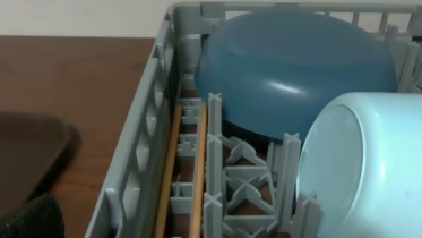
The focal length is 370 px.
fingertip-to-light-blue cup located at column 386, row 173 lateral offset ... right: 7.5 cm
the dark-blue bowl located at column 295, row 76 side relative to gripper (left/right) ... right
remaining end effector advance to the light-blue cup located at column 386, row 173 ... 7.7 cm
